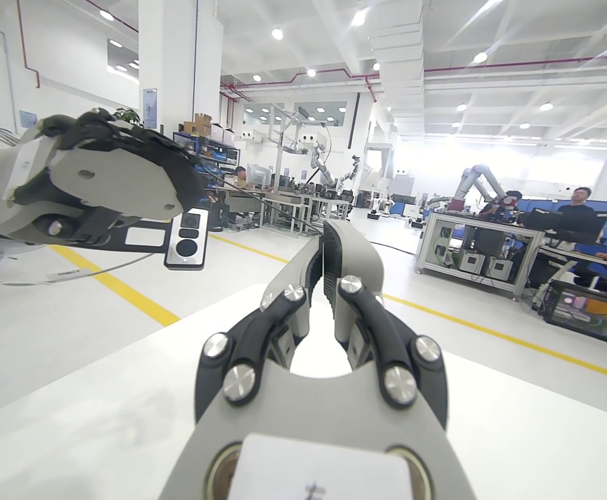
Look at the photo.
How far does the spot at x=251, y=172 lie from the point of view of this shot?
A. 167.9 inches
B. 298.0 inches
A

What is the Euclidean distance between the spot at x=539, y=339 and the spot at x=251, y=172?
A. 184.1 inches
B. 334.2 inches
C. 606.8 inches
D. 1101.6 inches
A

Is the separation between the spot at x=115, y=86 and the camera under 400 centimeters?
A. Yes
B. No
B

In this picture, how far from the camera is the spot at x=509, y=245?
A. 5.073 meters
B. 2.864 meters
B

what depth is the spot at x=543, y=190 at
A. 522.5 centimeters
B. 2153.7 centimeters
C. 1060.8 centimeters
A

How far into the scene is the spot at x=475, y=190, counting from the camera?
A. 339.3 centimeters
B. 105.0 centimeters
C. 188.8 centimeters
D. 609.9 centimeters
A

